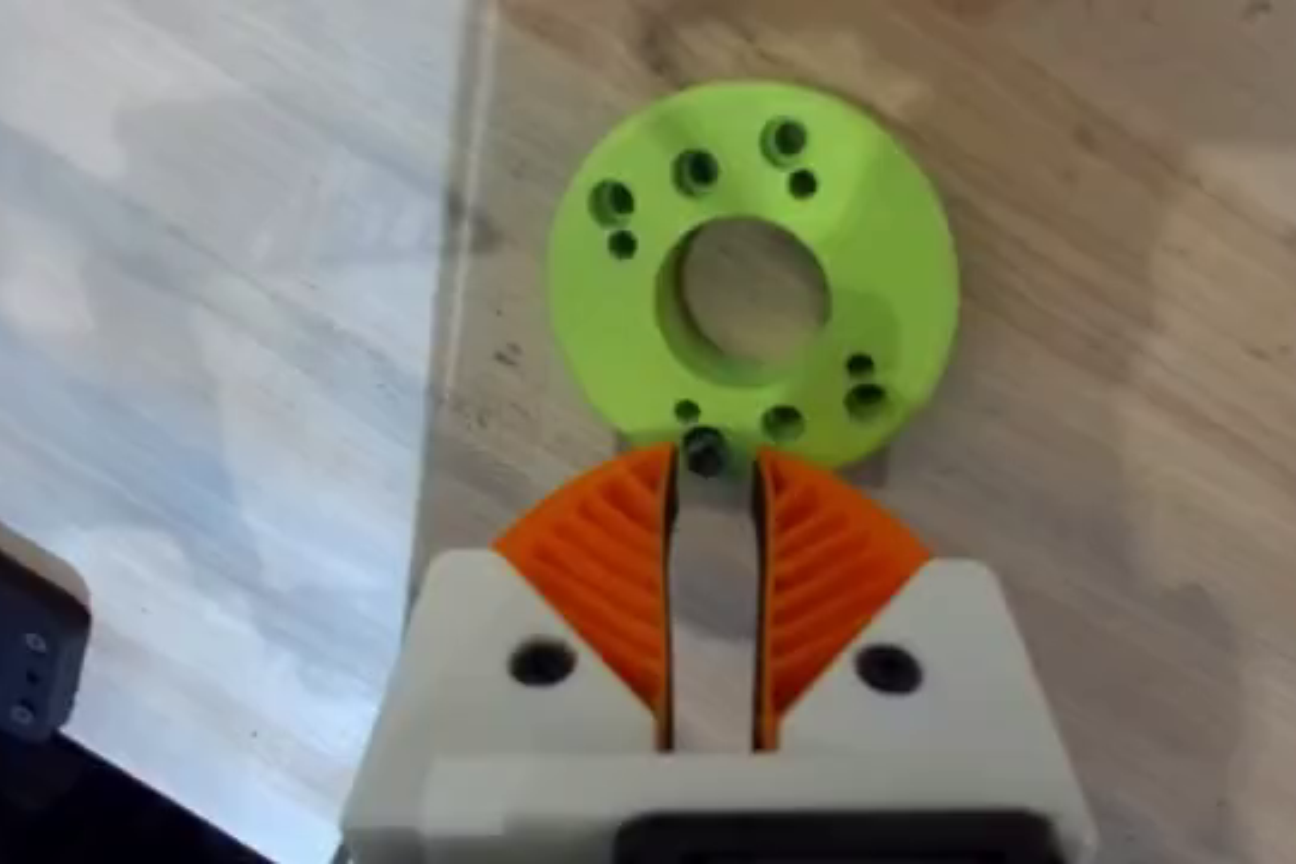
| object width the lime-green disc | 3.5 inches |
| estimated 3D distance, the small dark screw at pixel (x=704, y=450) to the lime-green disc at pixel (x=874, y=241) | 2.3 inches |
